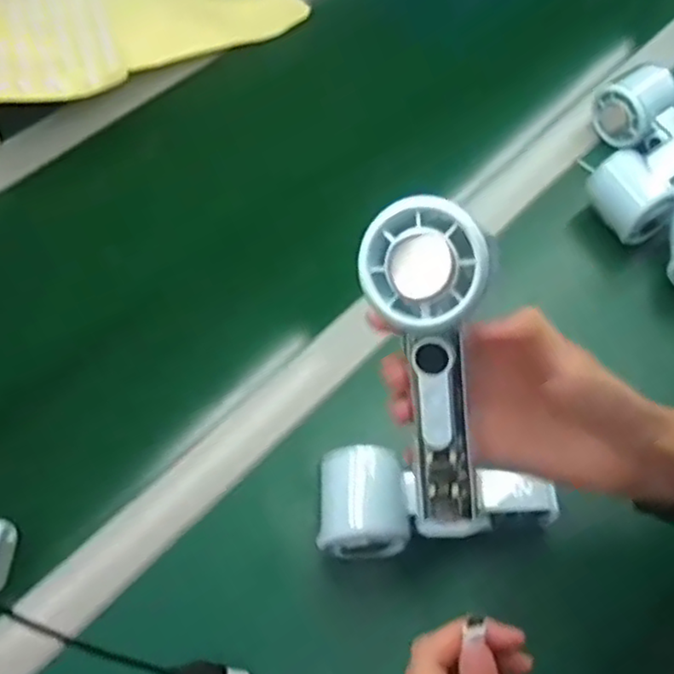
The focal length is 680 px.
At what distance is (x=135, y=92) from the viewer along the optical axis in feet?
2.295

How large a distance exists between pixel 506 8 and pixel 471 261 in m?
0.995

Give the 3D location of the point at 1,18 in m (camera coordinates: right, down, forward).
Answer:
(-0.290, -0.280, 0.654)

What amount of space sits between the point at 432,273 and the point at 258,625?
0.282 m

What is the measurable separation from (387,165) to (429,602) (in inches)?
39.97

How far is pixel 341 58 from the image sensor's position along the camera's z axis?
126.7 cm

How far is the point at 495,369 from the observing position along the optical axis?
0.331 m

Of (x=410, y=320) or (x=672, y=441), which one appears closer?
(x=410, y=320)

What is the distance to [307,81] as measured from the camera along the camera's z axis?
130.0 cm

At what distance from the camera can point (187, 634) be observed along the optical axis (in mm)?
442

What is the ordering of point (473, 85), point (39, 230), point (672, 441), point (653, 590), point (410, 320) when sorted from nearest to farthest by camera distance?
point (410, 320), point (672, 441), point (653, 590), point (39, 230), point (473, 85)

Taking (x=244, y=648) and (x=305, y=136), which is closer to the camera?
(x=244, y=648)

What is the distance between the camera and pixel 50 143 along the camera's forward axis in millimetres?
686

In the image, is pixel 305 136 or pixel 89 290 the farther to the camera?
pixel 305 136

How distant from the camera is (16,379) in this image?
2.746ft

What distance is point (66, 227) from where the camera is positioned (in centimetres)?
87.5

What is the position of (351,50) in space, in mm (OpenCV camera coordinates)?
(33, -514, 1254)

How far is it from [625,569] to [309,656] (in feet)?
0.700

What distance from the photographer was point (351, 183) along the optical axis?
4.539 feet

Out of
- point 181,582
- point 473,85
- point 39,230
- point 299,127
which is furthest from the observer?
point 299,127

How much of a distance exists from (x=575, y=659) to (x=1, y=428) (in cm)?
67.0

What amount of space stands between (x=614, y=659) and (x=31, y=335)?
2.343 ft

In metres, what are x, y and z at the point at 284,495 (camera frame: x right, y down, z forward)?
(-0.034, 0.110, 0.479)
